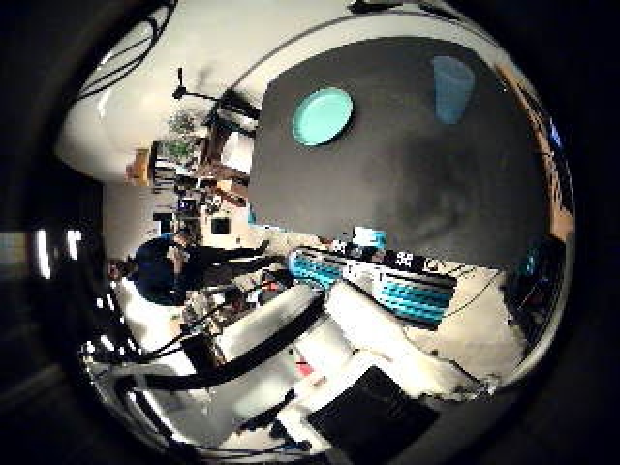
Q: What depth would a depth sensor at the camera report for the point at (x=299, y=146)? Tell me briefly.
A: 52.5 cm, roughly.
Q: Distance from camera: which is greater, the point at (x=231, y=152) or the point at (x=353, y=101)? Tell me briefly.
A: The point at (x=231, y=152) is farther.
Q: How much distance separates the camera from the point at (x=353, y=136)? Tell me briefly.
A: 39.8 cm from the camera.
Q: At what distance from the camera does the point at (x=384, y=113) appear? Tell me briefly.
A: It's about 33.3 cm away.
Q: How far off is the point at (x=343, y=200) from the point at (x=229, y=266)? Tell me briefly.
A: 140.7 cm
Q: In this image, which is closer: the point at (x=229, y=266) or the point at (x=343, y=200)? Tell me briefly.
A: Pretty sure it's the point at (x=343, y=200).
